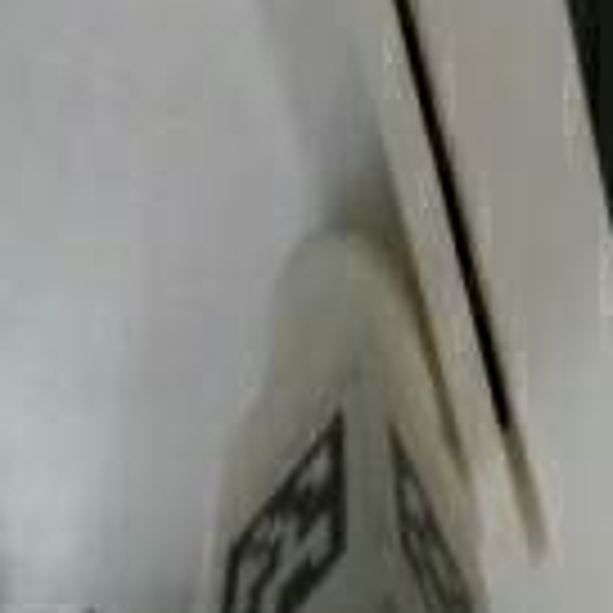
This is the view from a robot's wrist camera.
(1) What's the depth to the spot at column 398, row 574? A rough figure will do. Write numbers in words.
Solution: Seven centimetres
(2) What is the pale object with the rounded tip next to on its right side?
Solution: A pale panel with a dark slot
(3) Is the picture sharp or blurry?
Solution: The picture is blurry and low in detail, with soft edges throughout.
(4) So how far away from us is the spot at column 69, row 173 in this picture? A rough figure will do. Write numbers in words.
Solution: Fourteen centimetres
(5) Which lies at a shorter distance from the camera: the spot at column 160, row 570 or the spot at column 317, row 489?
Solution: The spot at column 317, row 489
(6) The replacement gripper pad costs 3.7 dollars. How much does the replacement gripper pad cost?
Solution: 3.7 dollars
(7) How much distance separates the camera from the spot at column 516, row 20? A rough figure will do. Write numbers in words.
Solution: Eleven centimetres
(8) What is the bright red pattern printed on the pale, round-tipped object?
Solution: The pattern isn't red; it is black and looks like square markers with blocky shapes.
